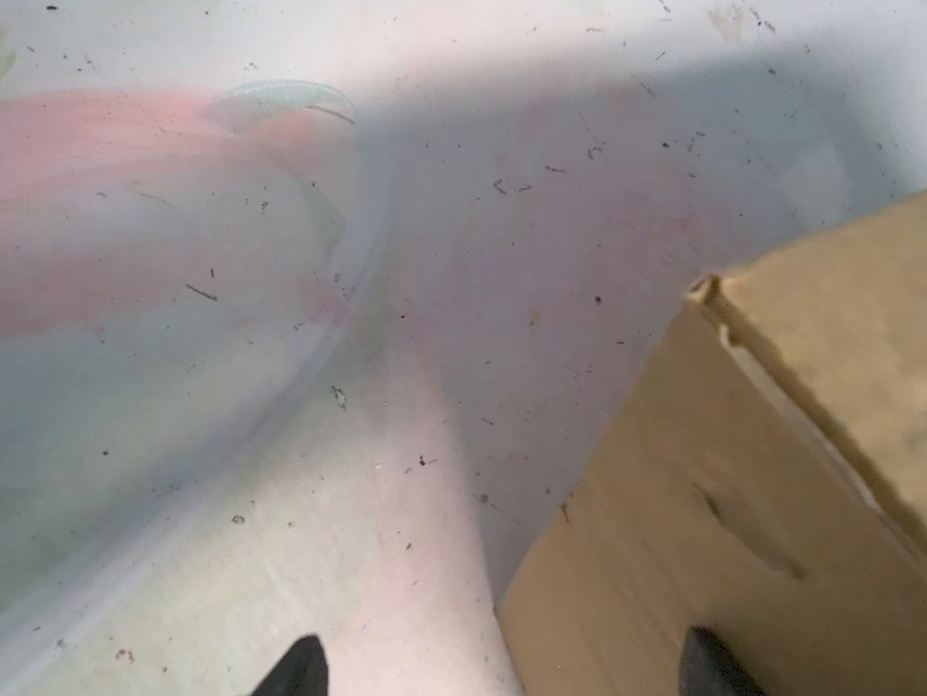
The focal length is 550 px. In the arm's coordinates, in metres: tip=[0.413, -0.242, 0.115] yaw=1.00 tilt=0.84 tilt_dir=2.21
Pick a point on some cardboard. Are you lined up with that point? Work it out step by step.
Cardboard: at (901, 401)
Spot straight below the gripper: (378, 593)
Error right in the picture ~ 0.036 m
Error up in the picture ~ 0.034 m
Picture right, in the arm's axes = (cos(yaw), sin(yaw)) = (cos(1.00), sin(1.00)) = (0.540, 0.841)
Picture up, in the arm's axes = (-sin(yaw), cos(yaw)) = (-0.841, 0.540)
Move = error right * picture right + error up * picture up = 0.036 * (0.540, 0.841) + 0.034 * (-0.841, 0.540) = (-0.009, 0.049) m
Goal = tip + move = (0.413, -0.242) + (-0.009, 0.049) = (0.404, -0.193) m
Distance to move = sqrt((-0.009)**2 + 0.049**2) = 0.050 m
Lined up (within 0.02 m)? 0.050 >= 0.02, so no
